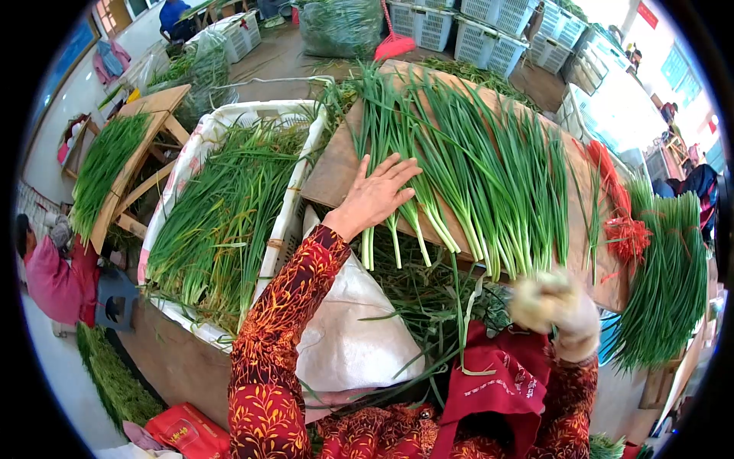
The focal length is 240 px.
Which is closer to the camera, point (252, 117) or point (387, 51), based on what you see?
point (252, 117)

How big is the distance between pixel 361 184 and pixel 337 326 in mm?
219

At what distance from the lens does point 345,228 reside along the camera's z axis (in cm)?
29.8

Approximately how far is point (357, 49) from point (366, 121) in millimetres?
1140

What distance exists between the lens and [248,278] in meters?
0.43

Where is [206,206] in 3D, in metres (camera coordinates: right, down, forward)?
(-0.495, -0.065, 0.558)

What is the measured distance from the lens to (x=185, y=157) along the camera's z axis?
531 millimetres

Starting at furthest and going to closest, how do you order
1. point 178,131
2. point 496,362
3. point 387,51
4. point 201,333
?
point 387,51, point 178,131, point 201,333, point 496,362

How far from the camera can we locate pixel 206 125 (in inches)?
23.00

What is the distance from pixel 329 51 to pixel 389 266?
137.8 cm

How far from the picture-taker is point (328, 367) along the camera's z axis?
0.30 m

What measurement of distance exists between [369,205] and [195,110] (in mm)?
1274

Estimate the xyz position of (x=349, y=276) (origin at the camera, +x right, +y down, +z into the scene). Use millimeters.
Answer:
(-40, 76, 364)

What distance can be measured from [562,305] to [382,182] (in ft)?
0.92

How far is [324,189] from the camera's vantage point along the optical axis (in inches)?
15.17

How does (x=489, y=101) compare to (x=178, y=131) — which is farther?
(x=178, y=131)

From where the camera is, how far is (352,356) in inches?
12.24

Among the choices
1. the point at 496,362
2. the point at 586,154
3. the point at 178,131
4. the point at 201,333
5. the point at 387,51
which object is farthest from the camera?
the point at 387,51

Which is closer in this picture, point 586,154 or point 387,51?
point 586,154

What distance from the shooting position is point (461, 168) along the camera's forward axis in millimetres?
378

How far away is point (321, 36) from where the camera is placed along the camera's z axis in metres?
1.03

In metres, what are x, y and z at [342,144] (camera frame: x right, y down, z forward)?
(-0.061, -0.156, 0.415)

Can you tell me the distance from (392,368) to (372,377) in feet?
0.12
